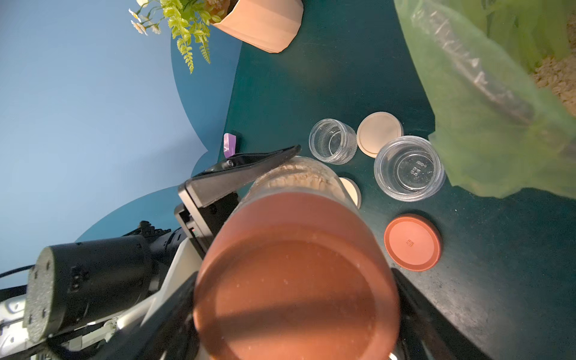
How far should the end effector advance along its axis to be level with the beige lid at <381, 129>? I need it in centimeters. 30.1 centimeters from the fingertips.
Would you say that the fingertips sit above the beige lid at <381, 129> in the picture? No.
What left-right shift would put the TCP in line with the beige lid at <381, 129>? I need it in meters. Approximately 0.167 meters to the right.
